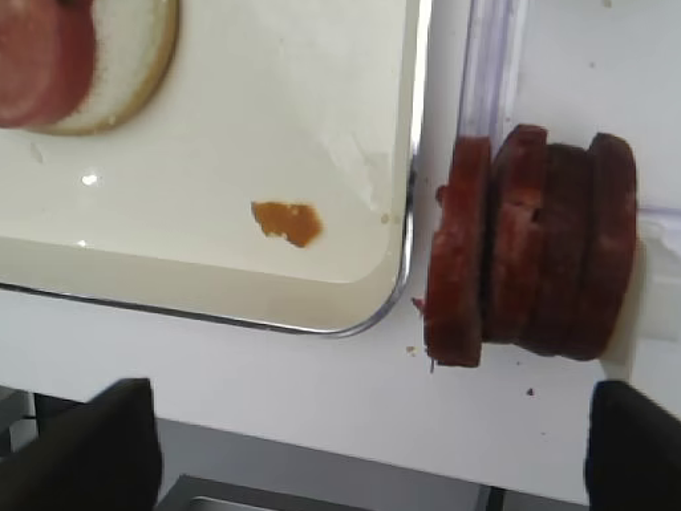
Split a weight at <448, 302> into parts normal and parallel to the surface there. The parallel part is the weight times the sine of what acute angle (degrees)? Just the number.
24
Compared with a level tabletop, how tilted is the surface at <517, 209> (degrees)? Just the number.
27
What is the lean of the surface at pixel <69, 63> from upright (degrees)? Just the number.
31
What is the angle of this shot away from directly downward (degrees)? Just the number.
24
